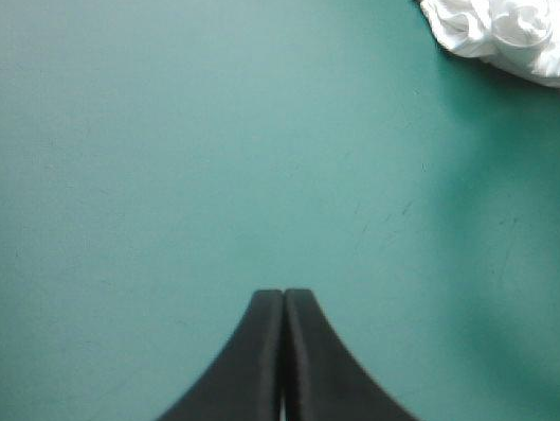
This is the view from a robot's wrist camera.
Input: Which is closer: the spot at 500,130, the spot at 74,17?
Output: the spot at 74,17
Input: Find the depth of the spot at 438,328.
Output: 43.5 centimetres
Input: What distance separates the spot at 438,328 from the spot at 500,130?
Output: 28.4 centimetres
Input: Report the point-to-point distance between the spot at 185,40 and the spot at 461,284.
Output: 35.2 centimetres
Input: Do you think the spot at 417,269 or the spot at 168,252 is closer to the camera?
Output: the spot at 168,252
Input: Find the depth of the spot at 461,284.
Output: 46.7 centimetres
